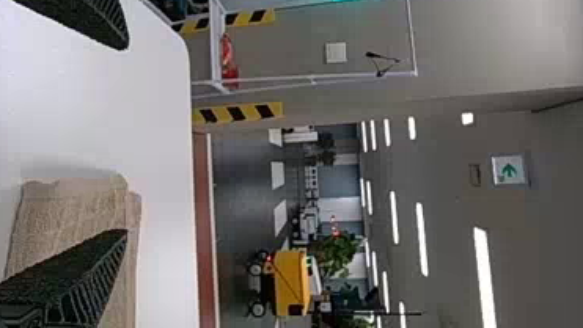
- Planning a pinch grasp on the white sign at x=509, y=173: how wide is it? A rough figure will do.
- 25 cm
